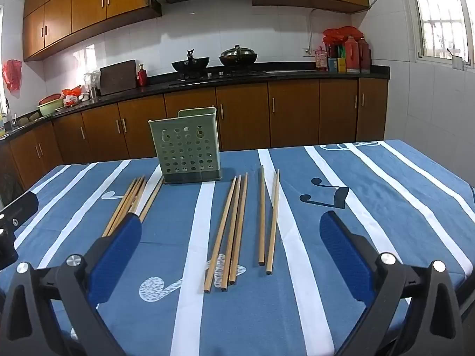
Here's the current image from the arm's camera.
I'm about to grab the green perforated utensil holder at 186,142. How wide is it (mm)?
129 mm
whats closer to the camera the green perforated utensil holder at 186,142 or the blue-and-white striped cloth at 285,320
the blue-and-white striped cloth
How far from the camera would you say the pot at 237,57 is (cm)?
157.0 cm
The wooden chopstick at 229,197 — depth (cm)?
37.8 cm
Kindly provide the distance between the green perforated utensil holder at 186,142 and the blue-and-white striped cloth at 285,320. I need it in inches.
13.7 in
